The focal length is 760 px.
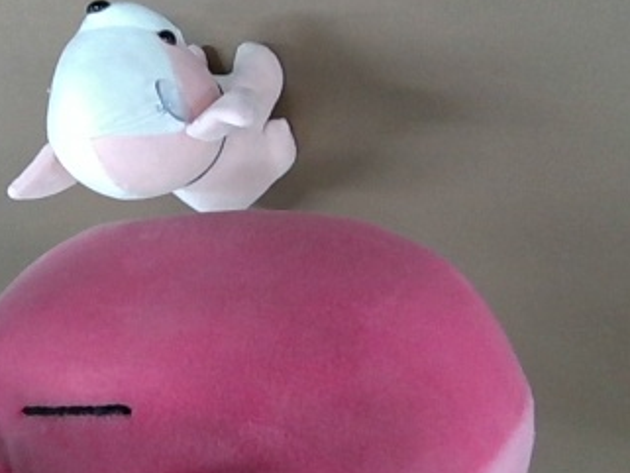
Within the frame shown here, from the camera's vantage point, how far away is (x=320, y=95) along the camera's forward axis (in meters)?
0.539

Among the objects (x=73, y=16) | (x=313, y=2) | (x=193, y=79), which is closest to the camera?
(x=193, y=79)

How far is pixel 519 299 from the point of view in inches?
21.09

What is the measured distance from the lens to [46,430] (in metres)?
0.192

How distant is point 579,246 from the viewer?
0.511m

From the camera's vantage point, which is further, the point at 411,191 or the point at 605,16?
the point at 411,191

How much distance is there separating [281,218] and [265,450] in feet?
0.239

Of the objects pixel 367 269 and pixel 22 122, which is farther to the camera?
pixel 22 122

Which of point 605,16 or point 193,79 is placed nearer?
point 193,79

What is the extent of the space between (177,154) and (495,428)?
11.36 inches

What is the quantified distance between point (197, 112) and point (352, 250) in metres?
0.239

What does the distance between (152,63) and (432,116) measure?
0.196 metres

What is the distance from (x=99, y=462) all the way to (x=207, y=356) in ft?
0.131

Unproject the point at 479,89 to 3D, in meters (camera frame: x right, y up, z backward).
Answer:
(0.103, 0.093, -0.502)

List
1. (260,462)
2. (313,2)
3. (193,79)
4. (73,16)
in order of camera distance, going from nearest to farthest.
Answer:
(260,462)
(193,79)
(313,2)
(73,16)

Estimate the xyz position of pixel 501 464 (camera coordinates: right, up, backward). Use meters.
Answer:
(0.045, -0.055, -0.186)

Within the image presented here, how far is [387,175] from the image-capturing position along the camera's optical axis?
54.1 cm

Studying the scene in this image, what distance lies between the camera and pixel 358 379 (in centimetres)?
17.9

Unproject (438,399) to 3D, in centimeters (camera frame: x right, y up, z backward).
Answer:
(2.8, -3.8, -18.0)

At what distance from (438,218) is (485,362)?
0.346 m

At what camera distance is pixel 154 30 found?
0.427m

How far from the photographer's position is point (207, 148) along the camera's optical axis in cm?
44.8

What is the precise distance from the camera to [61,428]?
193 millimetres
